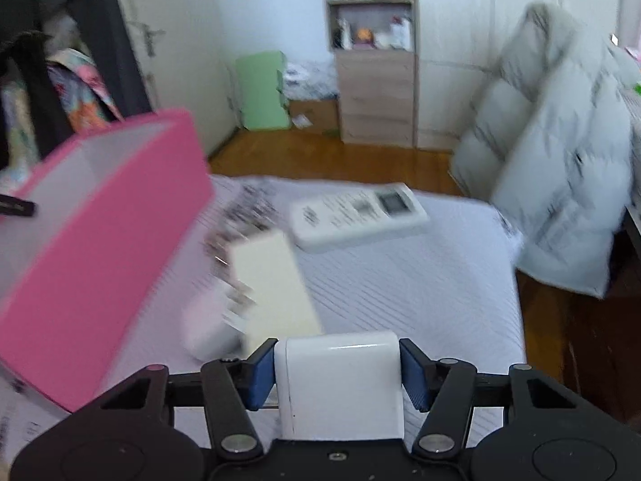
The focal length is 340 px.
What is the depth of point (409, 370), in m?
0.114
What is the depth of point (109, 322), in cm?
21.4
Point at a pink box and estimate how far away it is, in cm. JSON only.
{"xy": [70, 274], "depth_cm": 17.3}
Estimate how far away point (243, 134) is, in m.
2.263
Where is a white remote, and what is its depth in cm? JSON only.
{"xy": [358, 216], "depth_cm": 29.3}
